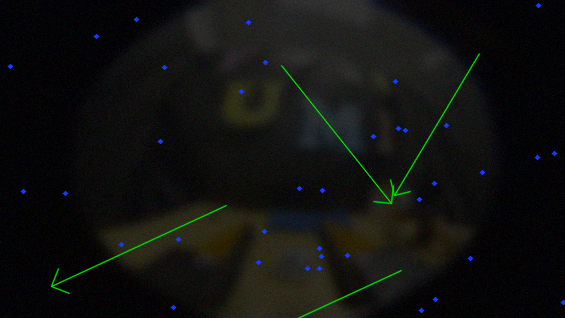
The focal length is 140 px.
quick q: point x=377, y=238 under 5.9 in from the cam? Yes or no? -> no
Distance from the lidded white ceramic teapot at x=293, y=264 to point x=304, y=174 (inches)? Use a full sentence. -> The distance of point x=304, y=174 from the lidded white ceramic teapot at x=293, y=264 is about 20.8 in.
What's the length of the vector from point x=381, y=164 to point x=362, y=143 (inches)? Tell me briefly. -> Straight-line distance, point x=381, y=164 to point x=362, y=143: 7.7 in.
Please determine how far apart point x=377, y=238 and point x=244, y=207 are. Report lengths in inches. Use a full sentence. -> A string stretched from point x=377, y=238 to point x=244, y=207 would measure 25.7 in.
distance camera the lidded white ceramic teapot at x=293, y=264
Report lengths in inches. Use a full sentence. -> In this image, the depth of the lidded white ceramic teapot at x=293, y=264 is roughly 8.0 in.
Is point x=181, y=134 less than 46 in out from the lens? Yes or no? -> yes
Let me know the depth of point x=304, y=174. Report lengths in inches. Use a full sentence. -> The camera is separated from point x=304, y=174 by 27.6 in.
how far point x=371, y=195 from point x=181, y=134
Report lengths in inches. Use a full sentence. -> The distance separating point x=371, y=195 and point x=181, y=134 is roughly 47.9 in.
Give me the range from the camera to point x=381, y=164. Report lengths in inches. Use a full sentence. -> The distance from the camera to point x=381, y=164 is 27.7 in.
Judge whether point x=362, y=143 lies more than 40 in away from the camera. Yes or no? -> no
